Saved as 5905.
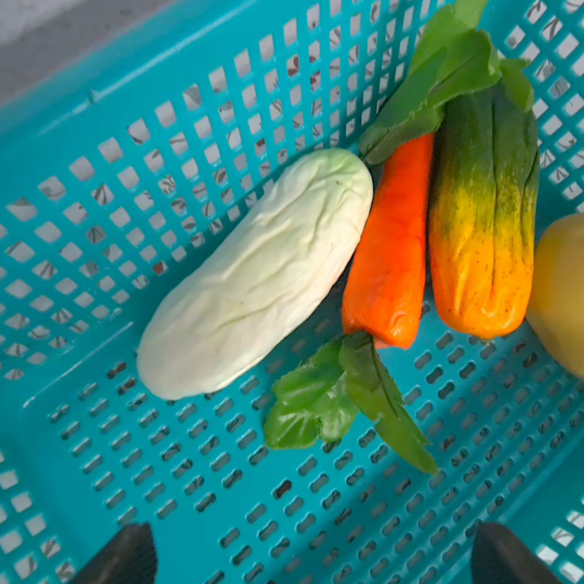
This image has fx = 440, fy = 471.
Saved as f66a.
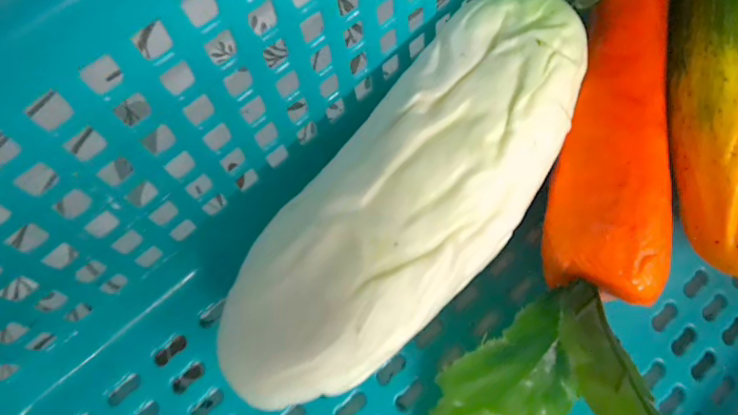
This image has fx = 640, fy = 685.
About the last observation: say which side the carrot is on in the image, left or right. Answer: right
